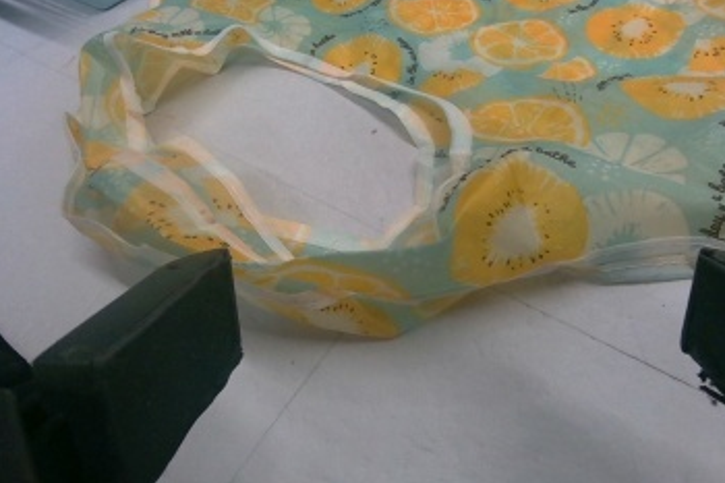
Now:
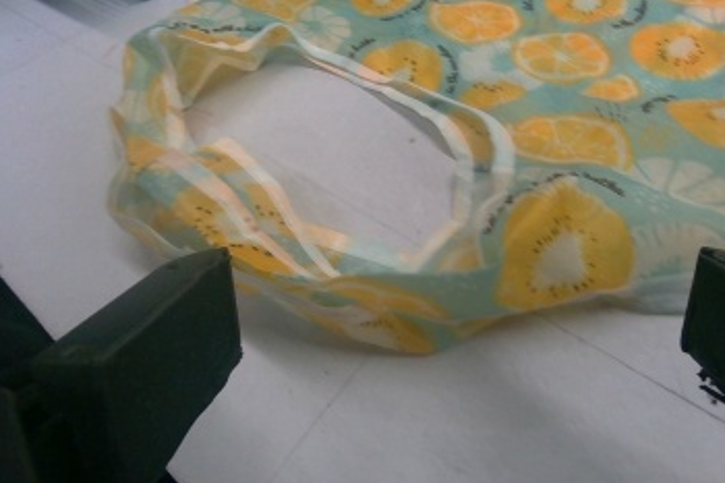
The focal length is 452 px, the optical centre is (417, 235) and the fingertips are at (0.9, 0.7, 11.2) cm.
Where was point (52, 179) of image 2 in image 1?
[11, 189]
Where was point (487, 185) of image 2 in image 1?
[446, 168]
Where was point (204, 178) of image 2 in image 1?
[158, 173]
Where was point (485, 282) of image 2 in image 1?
[439, 257]
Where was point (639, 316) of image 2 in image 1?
[599, 286]
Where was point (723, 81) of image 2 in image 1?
[676, 58]
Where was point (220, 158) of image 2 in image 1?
[176, 155]
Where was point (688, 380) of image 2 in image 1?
[650, 346]
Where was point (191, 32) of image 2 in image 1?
[148, 36]
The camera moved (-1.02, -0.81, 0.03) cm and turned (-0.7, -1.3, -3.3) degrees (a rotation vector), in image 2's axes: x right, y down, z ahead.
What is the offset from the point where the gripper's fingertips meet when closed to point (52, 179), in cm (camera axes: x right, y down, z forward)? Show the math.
Same point in image 1: (11, 189)
Lens distortion: small
With the camera's turn undone = (11, 189) rotated by (0.7, 1.3, 3.3) degrees = (32, 162)
Disparity in x = 32 − 52 = -20 px
Pixels from centre = 32 − 417 = -385 px
Depth = (focal length × move right − pixels from centre × move ahead) / disparity = (452 × (-1.02) − (-385) × 0.03) / (-20) = (-461.04 − (-11.55)) / (-20) = -449.49 / (-20) = 22.5 cm
Right of the camera ≈ -18.4 cm
Down from the camera ≈ -2.8 cm
Offset = (right, down, depth) − fingertips = (-18.4, -2.8, 22.5) − (0.9, 0.7, 11.2) = (-19.3, -3.5, 11.3) cm
Between the fingers? no
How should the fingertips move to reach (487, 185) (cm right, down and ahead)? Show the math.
Same point in image 1: (446, 168)
Lens distortion: small
With the camera's turn undone = (446, 168) rotated by (0.7, 1.3, 3.3) degrees = (460, 164)
Disparity in x = 460 − 487 = -27 px
Pixels from centre = 460 − 417 = 43 px
Depth = (focal length × move right − pixels from centre × move ahead) / disparity = (452 × (-1.02) − 43 × 0.03) / (-27) = (-461.04 − 1.29) / (-27) = -462.33 / (-27) = 17.1 cm
Right of the camera = (x − centre x) × depth / focal length = (487 − 417) × 17.1 / 452 = 2.6 cm
Down from the camera = (y − centre y) × depth / focal length = (185 − 235) × 17.1 / 452 = -1.9 cm
Offset = (right, down, depth) − fingertips = (2.6, -1.9, 17.1) − (0.9, 0.7, 11.2) = (1.7, -2.6, 5.9) cm
Between the fingers? no
